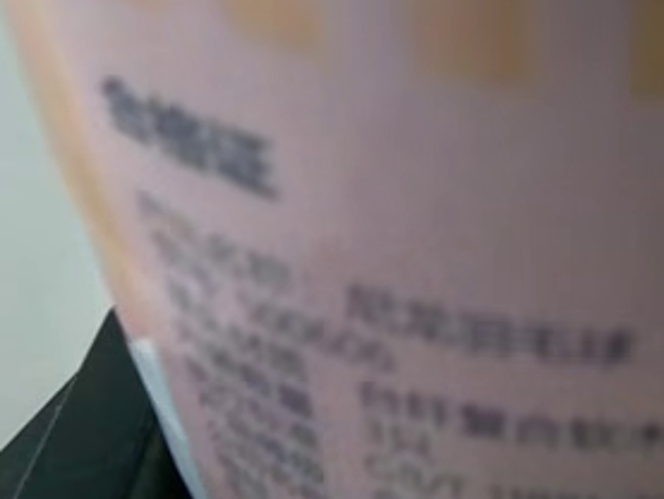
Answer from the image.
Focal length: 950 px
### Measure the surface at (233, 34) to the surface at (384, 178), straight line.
10 mm.

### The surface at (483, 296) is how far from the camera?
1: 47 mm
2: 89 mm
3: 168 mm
1

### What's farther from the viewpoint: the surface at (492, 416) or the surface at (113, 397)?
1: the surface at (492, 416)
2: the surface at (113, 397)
2

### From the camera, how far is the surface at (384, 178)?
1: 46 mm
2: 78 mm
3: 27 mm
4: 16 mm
1

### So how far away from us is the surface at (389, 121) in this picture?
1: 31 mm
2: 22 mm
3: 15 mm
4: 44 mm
4

